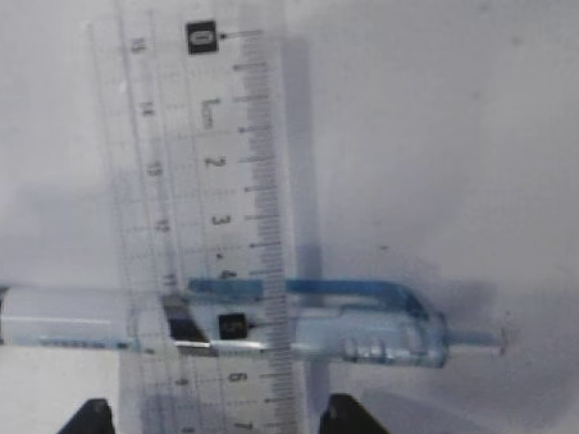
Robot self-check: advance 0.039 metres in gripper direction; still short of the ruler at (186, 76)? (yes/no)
no

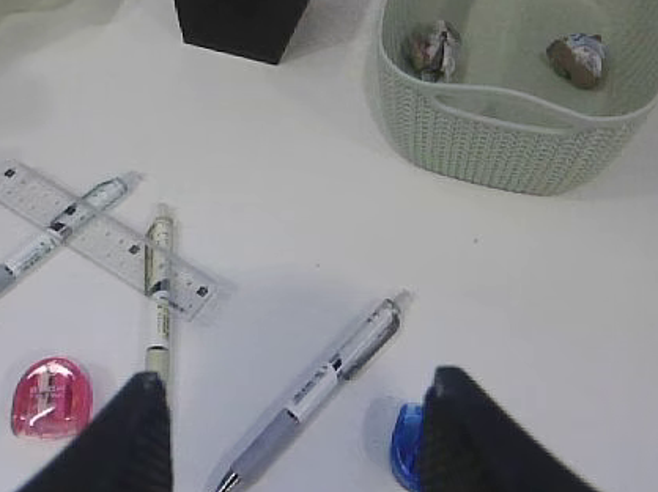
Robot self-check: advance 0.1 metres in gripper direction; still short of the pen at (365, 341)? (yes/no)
yes

